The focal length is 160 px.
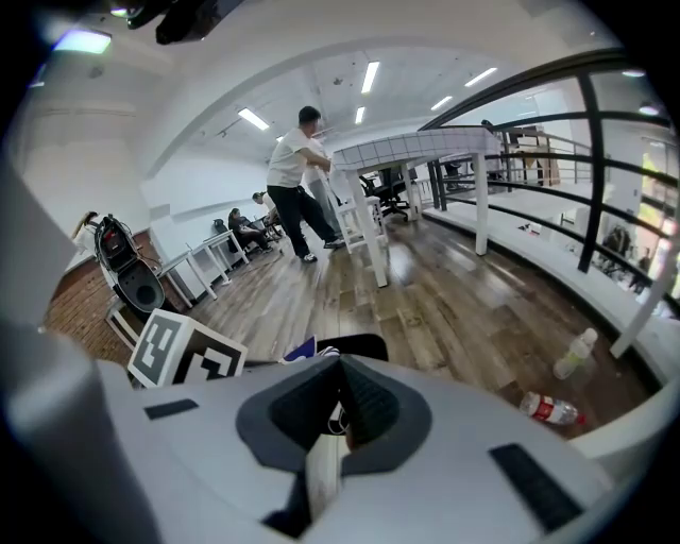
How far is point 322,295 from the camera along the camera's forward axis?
110.8 cm

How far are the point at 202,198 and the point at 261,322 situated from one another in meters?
3.37

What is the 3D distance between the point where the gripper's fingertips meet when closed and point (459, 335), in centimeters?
65.5

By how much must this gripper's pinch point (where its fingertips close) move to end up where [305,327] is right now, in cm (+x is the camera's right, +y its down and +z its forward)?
(-19.5, 24.1, 77.8)

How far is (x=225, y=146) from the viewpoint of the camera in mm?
3122

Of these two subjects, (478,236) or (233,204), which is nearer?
(478,236)

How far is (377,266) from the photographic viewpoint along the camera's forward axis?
0.90 meters

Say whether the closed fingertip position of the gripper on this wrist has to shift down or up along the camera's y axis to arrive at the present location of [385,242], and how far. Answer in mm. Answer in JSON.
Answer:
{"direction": "up", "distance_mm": 385}

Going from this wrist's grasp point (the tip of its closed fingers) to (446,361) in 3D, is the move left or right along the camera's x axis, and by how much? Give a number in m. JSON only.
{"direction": "right", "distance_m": 0.377}

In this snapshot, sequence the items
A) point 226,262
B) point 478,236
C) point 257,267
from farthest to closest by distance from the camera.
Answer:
1. point 226,262
2. point 257,267
3. point 478,236

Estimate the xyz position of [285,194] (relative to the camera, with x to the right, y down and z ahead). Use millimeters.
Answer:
(-536, -786, 1413)

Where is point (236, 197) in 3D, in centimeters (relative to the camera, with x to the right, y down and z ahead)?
(-277.8, -211.1, 359.6)

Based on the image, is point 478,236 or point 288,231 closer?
point 478,236

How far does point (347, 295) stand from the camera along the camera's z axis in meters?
1.01

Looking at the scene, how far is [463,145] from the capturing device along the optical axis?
0.54 metres

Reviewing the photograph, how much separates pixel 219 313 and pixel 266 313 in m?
0.79

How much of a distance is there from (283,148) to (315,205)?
63.9cm

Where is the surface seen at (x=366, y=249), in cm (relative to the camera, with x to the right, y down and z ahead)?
(24.9, -26.8, 156.2)

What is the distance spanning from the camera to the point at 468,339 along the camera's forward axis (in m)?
0.49

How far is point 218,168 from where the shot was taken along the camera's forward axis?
2.97 meters

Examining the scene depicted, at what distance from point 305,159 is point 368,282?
4.066ft

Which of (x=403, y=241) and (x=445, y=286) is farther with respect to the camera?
(x=403, y=241)

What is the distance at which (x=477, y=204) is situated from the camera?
0.74 metres

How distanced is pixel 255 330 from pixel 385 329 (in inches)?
33.91

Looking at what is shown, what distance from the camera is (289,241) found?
10.910 feet

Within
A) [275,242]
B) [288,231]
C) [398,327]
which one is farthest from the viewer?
[275,242]

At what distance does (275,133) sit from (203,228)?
3.94 meters
